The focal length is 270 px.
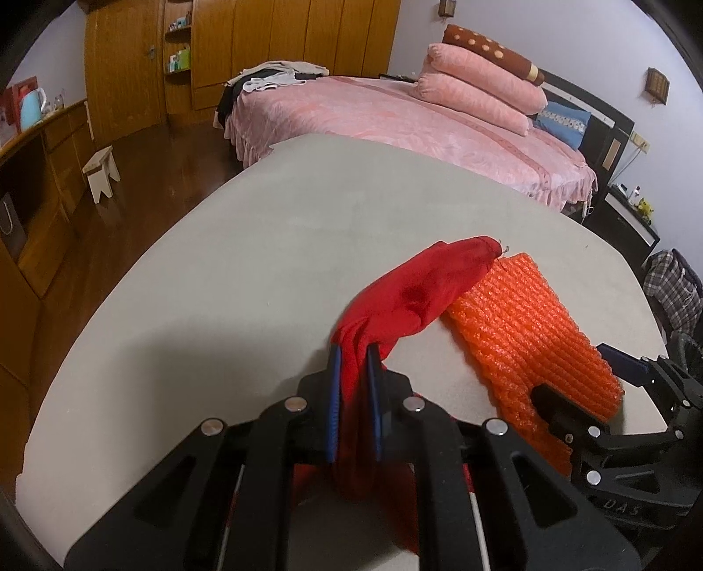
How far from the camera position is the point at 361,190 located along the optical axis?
24.5 centimetres

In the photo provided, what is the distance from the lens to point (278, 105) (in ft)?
2.32

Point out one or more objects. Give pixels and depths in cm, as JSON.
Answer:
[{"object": "red cloth", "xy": [422, 290], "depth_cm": 13.5}]

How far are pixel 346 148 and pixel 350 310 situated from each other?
0.857 ft

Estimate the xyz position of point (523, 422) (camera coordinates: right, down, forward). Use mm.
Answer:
(89, 70, 108)

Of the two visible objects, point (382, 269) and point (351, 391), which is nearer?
point (351, 391)

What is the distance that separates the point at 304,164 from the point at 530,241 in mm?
257

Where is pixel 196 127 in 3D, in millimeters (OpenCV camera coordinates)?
(-1550, -1587, 1970)

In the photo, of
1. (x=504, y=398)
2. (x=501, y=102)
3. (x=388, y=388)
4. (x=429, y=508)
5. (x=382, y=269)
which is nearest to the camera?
(x=429, y=508)

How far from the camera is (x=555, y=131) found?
3.977 ft

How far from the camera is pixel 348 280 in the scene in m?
0.17

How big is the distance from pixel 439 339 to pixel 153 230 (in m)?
1.35

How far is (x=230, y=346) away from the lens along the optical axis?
129 mm

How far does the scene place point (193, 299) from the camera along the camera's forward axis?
0.473ft

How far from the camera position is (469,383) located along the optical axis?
13.1 cm

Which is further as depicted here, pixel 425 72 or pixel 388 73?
pixel 388 73

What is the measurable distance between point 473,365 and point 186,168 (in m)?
1.92

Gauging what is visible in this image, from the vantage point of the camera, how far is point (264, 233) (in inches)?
7.44
